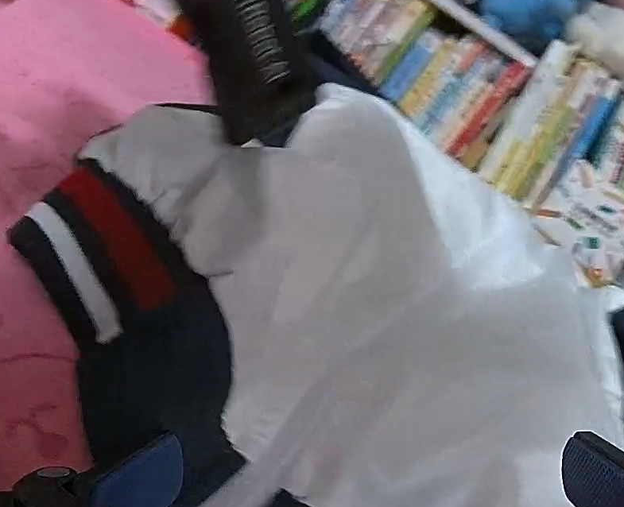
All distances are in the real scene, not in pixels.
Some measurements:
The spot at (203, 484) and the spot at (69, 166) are 8.0 inches apart.
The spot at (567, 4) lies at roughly 24.3 inches from the camera.
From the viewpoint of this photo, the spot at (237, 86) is 6.3 inches away.
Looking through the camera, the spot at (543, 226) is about 25.1 inches away.
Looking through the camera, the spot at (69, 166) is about 11.9 inches away.
